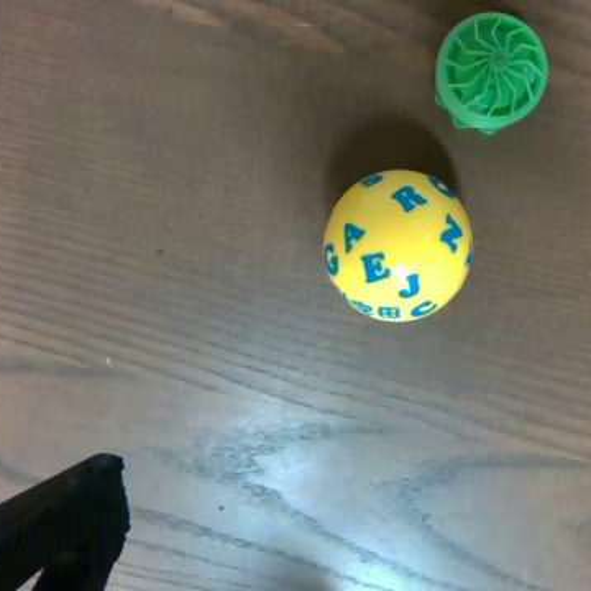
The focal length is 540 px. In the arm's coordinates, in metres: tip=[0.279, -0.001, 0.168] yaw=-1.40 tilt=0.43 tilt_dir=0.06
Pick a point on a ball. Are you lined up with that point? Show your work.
Ball: at (396, 248)
Where the gripper would land: (354, 350)
Offset right in the image: about 0.016 m
Offset up in the image: about 0.049 m
Image right, in the arm's axes = (cos(yaw), sin(yaw)) = (cos(-1.40), sin(-1.40)) = (0.170, -0.985)
Image up, in the arm's axes = (-sin(yaw), cos(yaw)) = (0.985, 0.170)
Move = offset right * image right + offset up * image up = 0.016 * (0.170, -0.985) + 0.049 * (0.985, 0.170) = (0.051, -0.007) m
New position = tip + move = (0.279, -0.001) + (0.051, -0.007) = (0.330, -0.008) m
Distance to move = sqrt(0.051^2 + (-0.007)^2) = 0.051 m
Lined up (within 0.02 m)? 0.051 >= 0.02, so no
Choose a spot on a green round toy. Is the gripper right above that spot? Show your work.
Green round toy: at (491, 66)
Where the gripper would land: (354, 350)
Offset right in the image: about 0.062 m
Offset up in the image: about 0.134 m
Image right, in the arm's axes = (cos(yaw), sin(yaw)) = (cos(-1.40), sin(-1.40)) = (0.170, -0.985)
Image up, in the arm's axes = (-sin(yaw), cos(yaw)) = (0.985, 0.170)
Move = offset right * image right + offset up * image up = 0.062 * (0.170, -0.985) + 0.134 * (0.985, 0.170) = (0.143, -0.038) m
New position = tip + move = (0.279, -0.001) + (0.143, -0.038) = (0.422, -0.039) m
Distance to move = sqrt(0.143^2 + (-0.038)^2) = 0.148 m
Lined up (within 0.02 m)? 0.148 >= 0.02, so no
